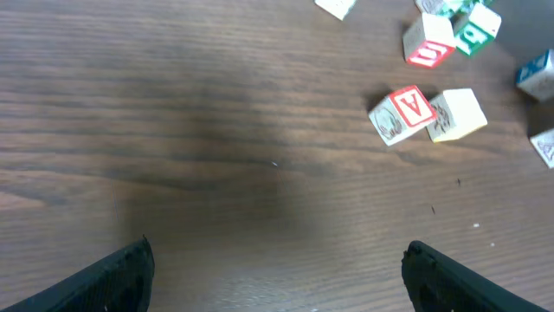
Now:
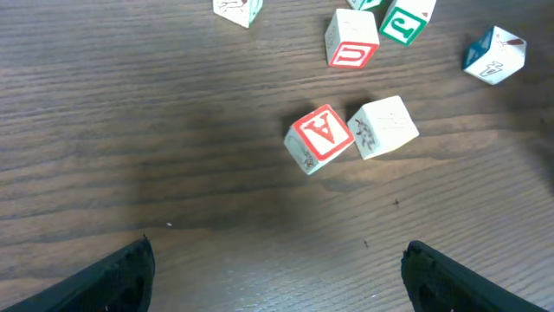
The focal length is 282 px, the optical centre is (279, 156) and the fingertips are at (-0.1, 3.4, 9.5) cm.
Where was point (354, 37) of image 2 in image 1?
[435, 38]
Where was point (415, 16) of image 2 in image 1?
[484, 30]
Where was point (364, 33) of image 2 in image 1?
[443, 36]
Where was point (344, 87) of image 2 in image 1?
[417, 81]
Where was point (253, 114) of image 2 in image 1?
[344, 89]
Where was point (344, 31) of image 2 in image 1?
[428, 32]
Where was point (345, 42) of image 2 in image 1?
[428, 41]
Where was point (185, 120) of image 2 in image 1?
[290, 83]
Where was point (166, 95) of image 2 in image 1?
[274, 61]
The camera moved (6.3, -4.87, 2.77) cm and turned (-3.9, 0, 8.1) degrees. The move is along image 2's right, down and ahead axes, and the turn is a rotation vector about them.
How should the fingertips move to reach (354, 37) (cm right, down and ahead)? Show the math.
In image 1: (435, 38)
Lens distortion: small
Corrected for the turn = (435, 38) rotated by (3.9, 0, -8.1) degrees = (420, -7)
Parallax in x = 420 - 354 = 66 px
Pixels from centre = 420 - 279 = 141 px
Depth = (focal length × move right - pixels from centre × move ahead) / parallax = (282 × 6.3 - 141 × 2.77) / 66 = (1776.6 - 390.57) / 66 = 1386.03 / 66 = 21.0 cm
Right of the camera = (x - centre x) × depth / focal length = (354 - 279) × 21.0 / 282 = 5.6 cm
Down from the camera = (y - centre y) × depth / focal length = (37 - 156) × 21.0 / 282 = -8.9 cm
Offset = (right, down, depth) - fingertips = (5.6, -8.9, 21.0) - (-0.1, 3.4, 9.5) = (5.7, -12.3, 11.5) cm
Between the fingers? no
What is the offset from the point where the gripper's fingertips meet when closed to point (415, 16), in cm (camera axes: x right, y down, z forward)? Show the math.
In image 1: (484, 30)
Lens distortion: small
Corrected for the turn = (484, 30) rotated by (3.9, 0, -8.1) degrees = (470, -23)
Parallax in x = 470 - 415 = 55 px
Pixels from centre = 470 - 279 = 191 px
Depth = (focal length × move right - pixels from centre × move ahead) / parallax = (282 × 6.3 - 191 × 2.77) / 55 = (1776.6 - 529.07) / 55 = 1247.53 / 55 = 22.7 cm
Right of the camera ≈ 11.1 cm
Down from the camera ≈ -11.5 cm
Offset = (right, down, depth) - fingertips = (11.1, -11.5, 22.7) - (-0.1, 3.4, 9.5) = (11.2, -14.9, 13.2) cm
Between the fingers? no
